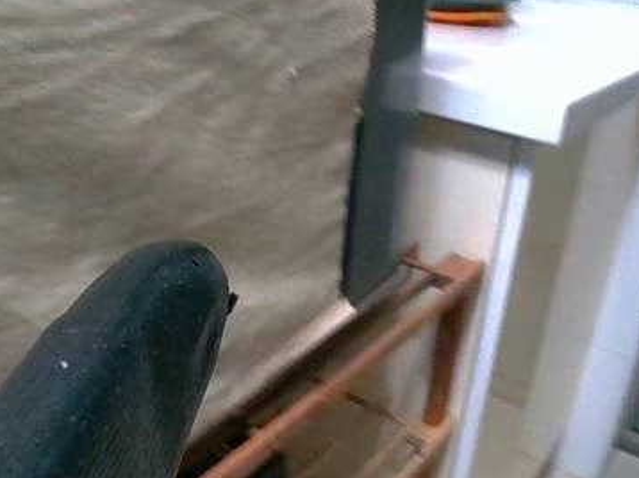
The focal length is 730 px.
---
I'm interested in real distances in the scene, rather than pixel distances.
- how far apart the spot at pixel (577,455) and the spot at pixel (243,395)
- Taking depth into account, the spot at pixel (577,455) and the spot at pixel (243,395) are 35.1 inches apart.
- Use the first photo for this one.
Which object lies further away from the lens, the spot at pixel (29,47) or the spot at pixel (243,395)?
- Of the spot at pixel (29,47) and the spot at pixel (243,395), the more remote from the camera is the spot at pixel (243,395).
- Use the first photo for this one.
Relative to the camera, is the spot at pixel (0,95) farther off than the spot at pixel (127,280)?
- Yep
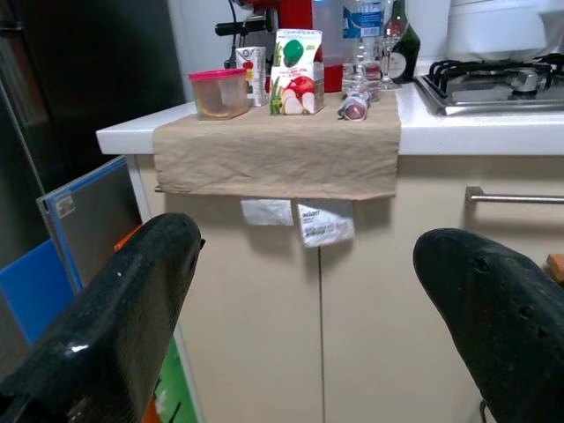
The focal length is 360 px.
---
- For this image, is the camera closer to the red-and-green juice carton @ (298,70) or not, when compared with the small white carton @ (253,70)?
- Yep
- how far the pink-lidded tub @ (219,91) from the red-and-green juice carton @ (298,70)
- The Euclidean distance from the pink-lidded tub @ (219,91) to the red-and-green juice carton @ (298,70) measures 4.5 inches.
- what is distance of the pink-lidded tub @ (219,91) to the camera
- Looking through the camera, the pink-lidded tub @ (219,91) is about 19.6 inches away.
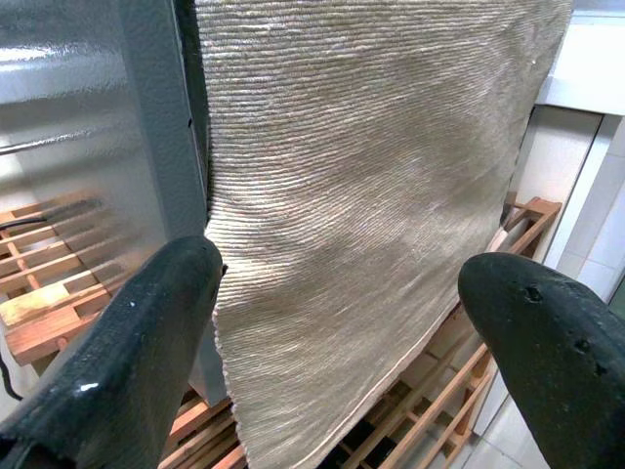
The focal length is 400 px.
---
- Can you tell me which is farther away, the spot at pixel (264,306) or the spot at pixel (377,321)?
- Of the spot at pixel (264,306) and the spot at pixel (377,321), the one sitting further away is the spot at pixel (377,321).
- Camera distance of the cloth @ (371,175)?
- The distance from the camera to the cloth @ (371,175) is 6.8 inches.
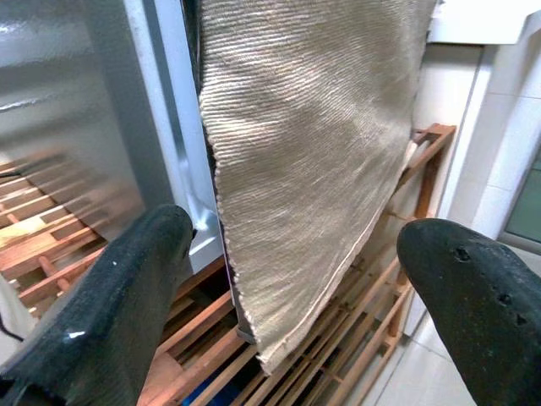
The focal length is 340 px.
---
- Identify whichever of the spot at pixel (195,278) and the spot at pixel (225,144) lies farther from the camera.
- Of the spot at pixel (195,278) and the spot at pixel (225,144), the one sitting further away is the spot at pixel (195,278).
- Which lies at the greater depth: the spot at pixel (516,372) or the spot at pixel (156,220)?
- Of the spot at pixel (516,372) and the spot at pixel (156,220), the one with the larger depth is the spot at pixel (156,220).
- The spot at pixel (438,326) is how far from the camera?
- The camera depth at the spot at pixel (438,326) is 3.4 inches.
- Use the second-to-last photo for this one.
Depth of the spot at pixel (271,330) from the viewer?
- The estimated depth of the spot at pixel (271,330) from the camera is 7.0 inches.
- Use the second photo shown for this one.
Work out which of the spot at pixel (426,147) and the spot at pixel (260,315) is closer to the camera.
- Comparing the spot at pixel (426,147) with the spot at pixel (260,315), the nearer to the camera is the spot at pixel (426,147).
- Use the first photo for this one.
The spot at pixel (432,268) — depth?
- Seen from the camera, the spot at pixel (432,268) lies at a depth of 23.8 inches.
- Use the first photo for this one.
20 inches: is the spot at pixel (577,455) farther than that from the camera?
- Yep
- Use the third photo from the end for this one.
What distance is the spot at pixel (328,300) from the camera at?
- The camera sees the spot at pixel (328,300) at a depth of 22.1 inches.
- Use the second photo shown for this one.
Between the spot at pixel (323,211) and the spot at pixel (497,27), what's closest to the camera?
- Of the spot at pixel (323,211) and the spot at pixel (497,27), nearest the camera position is the spot at pixel (323,211).
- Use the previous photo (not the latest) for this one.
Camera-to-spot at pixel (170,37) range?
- The spot at pixel (170,37) appears at a camera distance of 4.6 inches.
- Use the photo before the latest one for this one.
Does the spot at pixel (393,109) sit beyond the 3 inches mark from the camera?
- Yep
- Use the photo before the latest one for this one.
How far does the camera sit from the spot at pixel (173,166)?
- From where the picture was taken, the spot at pixel (173,166) is about 6.0 inches away.
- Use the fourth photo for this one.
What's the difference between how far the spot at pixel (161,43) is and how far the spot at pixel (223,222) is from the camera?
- The depth of the spot at pixel (161,43) minus the depth of the spot at pixel (223,222) comes out to 1.0 inches.
